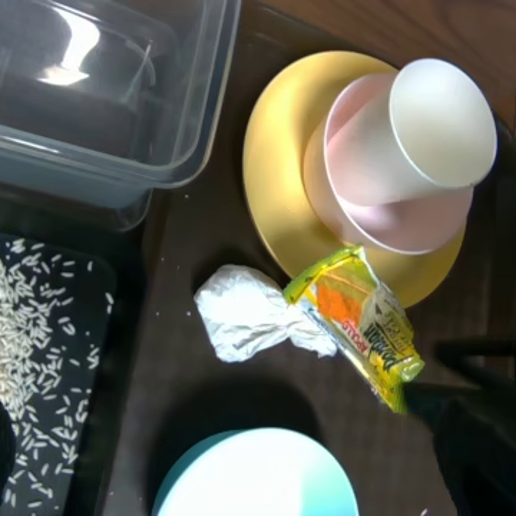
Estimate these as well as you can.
Can you tell how far the snack wrapper is from the camera?
It's roughly 27.5 cm from the lens.
What gripper opening do I need for the white cup?
About 9.4 cm across.
What's the distance from my viewpoint to the white cup?
The depth is 24.8 cm.
